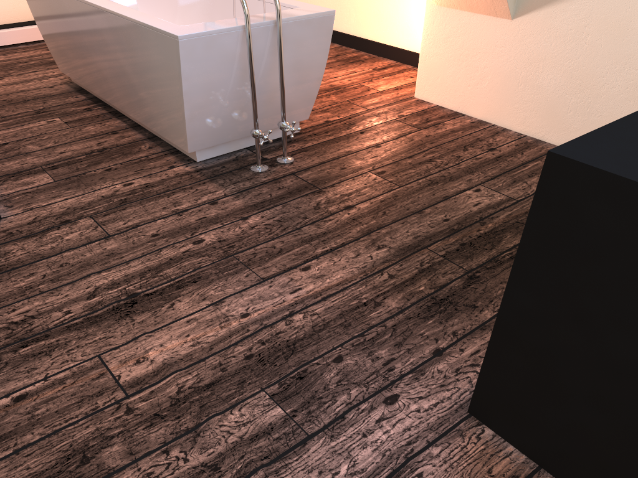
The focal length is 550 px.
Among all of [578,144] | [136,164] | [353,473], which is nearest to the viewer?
[578,144]

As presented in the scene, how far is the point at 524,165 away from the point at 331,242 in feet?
3.92

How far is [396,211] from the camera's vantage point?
2.36m

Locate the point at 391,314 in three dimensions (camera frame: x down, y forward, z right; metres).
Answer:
(0.18, 1.81, 0.24)

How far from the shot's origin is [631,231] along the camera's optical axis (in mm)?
909

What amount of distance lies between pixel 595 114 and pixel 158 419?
2456mm

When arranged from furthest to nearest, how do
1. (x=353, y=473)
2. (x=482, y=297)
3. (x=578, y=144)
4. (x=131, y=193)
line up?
(x=131, y=193) > (x=482, y=297) > (x=353, y=473) > (x=578, y=144)

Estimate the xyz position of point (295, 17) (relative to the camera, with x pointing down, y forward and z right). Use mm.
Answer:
(-1080, 2442, -106)

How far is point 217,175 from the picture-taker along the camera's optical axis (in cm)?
265

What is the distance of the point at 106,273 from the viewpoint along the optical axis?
200 centimetres

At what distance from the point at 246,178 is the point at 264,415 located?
1.40m

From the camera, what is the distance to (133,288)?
1924 millimetres

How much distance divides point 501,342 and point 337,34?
4.00 m

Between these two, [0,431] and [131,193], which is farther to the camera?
[131,193]

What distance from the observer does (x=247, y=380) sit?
1586mm

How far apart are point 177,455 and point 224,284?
0.69 metres

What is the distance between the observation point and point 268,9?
2799mm

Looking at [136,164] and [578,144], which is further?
[136,164]

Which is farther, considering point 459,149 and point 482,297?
point 459,149

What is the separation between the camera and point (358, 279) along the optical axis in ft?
6.45

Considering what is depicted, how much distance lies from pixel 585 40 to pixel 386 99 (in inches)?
48.8

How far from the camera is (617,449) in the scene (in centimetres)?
115

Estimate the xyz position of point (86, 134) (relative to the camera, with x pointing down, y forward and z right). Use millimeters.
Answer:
(-705, 3063, -1291)
